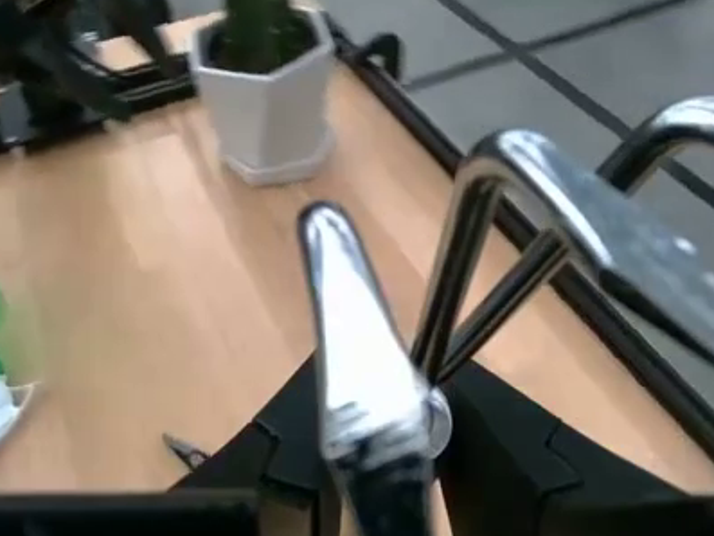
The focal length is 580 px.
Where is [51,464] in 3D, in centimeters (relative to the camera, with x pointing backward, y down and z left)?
(-43.3, 15.0, 23.3)

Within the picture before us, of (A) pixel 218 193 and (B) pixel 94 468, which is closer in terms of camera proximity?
(B) pixel 94 468

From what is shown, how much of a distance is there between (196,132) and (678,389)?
1.849 feet

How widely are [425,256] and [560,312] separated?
0.437 feet

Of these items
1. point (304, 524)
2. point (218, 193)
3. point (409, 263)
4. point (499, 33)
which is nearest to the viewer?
point (304, 524)

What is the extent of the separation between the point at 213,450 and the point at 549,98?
2174 millimetres

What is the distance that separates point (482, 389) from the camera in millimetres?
87

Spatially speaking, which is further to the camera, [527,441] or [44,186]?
[44,186]

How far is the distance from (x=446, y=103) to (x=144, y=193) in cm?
182.7

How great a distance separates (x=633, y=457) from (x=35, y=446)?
0.46 meters

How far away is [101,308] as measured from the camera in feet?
1.73

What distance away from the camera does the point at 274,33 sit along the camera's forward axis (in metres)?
0.54

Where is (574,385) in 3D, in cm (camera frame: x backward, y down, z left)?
(-48.1, 9.6, -17.8)

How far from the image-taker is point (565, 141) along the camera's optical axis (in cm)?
211.7

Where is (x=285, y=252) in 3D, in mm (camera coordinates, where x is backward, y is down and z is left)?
(-573, -15, 71)

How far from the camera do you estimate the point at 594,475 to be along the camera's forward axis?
6.3cm

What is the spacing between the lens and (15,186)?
0.63 meters

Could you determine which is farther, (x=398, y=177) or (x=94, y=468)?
(x=398, y=177)

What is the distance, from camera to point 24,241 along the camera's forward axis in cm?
58.0

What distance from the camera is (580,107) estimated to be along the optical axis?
88.21 inches

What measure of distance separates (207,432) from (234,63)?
0.34m

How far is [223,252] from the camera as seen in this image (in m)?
0.57

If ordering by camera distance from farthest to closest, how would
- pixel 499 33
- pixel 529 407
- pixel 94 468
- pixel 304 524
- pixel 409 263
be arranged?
pixel 499 33
pixel 409 263
pixel 94 468
pixel 529 407
pixel 304 524
